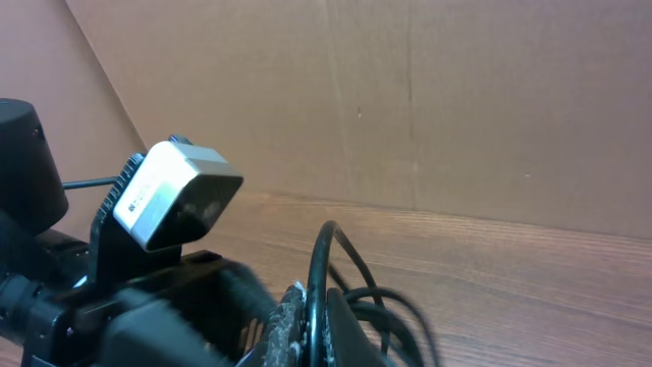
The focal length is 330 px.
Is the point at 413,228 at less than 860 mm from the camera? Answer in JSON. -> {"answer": true}
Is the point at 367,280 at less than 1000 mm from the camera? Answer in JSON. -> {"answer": true}
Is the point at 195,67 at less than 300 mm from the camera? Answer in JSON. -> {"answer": false}
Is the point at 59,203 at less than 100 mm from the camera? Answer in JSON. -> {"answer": false}
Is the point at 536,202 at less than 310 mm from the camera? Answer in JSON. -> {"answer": false}
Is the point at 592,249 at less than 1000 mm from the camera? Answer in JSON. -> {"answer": true}
